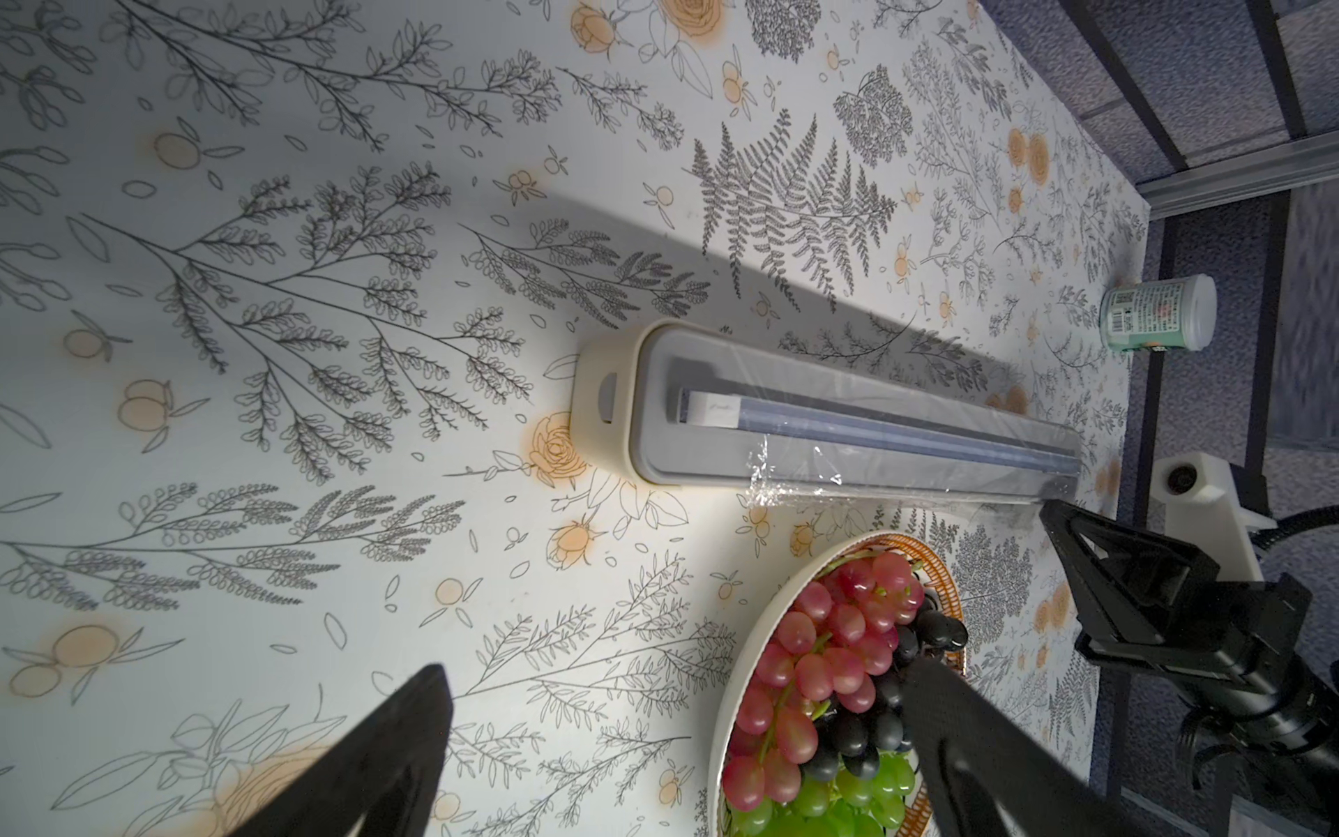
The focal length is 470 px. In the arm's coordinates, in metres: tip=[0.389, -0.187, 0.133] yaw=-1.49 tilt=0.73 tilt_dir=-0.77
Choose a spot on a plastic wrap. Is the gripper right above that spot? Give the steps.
Plastic wrap: at (797, 477)
Going straight down, the gripper lands at: (521, 547)
Error right in the image ≈ 0.084 m
Error up in the image ≈ 0.027 m
Image right, in the arm's axes = (cos(yaw), sin(yaw)) = (cos(-1.49), sin(-1.49)) = (0.081, -0.997)
Image up, in the arm's axes = (-sin(yaw), cos(yaw)) = (0.997, 0.081)
Move = error right × image right + error up × image up = 0.084 × (0.081, -0.997) + 0.027 × (0.997, 0.081) = (0.034, -0.082) m
Target = tip + move = (0.389, -0.187) + (0.034, -0.082) = (0.423, -0.269) m
Length of the move = √(0.034² + (-0.082)²) = 0.089 m
Lined up (within 0.02 m)? 0.089 ≥ 0.02, so no
